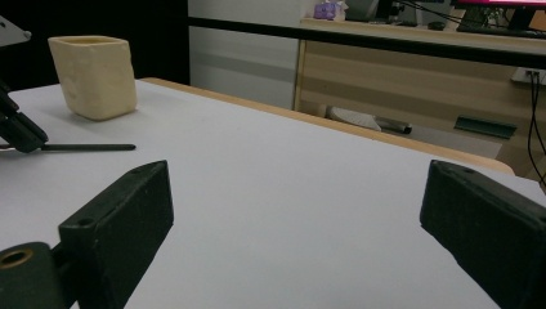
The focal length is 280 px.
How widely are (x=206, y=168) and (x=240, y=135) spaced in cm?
9.9

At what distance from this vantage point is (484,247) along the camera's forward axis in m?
0.073

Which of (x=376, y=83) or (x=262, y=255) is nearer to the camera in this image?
(x=262, y=255)

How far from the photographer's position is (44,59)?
0.866 metres

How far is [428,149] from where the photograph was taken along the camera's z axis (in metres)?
0.452

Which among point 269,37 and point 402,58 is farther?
point 269,37

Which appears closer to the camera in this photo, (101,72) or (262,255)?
(262,255)

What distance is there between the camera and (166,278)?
191 millimetres

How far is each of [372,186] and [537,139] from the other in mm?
1316

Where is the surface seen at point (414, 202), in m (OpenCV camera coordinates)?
(0.149, 0.050, 0.291)

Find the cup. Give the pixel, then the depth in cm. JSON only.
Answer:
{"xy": [95, 76], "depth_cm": 38.7}

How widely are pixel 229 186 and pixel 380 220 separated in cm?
15.3

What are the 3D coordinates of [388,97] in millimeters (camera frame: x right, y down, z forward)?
(583, -291, 1393)

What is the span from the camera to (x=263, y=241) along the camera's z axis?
0.751 feet

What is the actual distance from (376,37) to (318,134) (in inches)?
30.22

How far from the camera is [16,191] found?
262 millimetres

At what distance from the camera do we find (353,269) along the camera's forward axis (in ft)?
0.686

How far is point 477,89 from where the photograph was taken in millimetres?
1192
